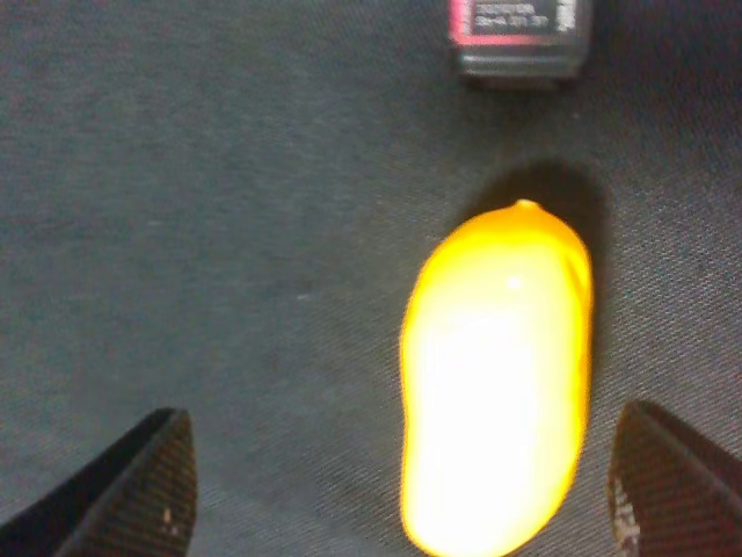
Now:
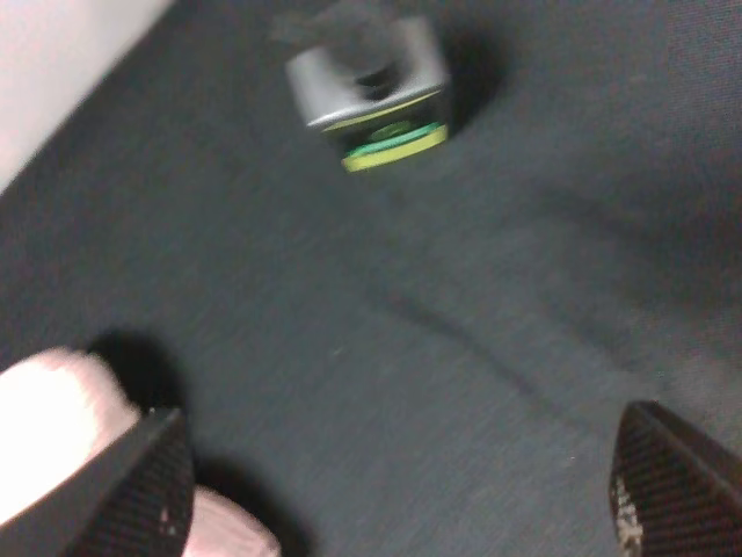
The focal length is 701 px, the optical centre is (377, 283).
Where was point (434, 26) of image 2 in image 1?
out of view
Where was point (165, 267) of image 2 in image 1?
out of view
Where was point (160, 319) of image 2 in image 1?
out of view
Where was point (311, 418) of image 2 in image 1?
out of view
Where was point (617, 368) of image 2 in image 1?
[207, 441]
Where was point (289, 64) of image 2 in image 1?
out of view
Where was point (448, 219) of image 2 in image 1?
out of view
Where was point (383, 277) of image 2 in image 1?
out of view
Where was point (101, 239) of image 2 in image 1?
out of view
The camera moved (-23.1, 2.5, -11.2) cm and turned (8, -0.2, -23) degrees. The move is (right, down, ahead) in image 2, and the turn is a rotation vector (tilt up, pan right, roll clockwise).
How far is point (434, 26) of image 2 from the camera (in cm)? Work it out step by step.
In image 1: out of view, so can't triangulate
Estimated depth: about 42.6 cm
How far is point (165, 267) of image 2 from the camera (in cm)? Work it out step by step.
In image 1: out of view, so can't triangulate
Estimated depth: about 44.6 cm
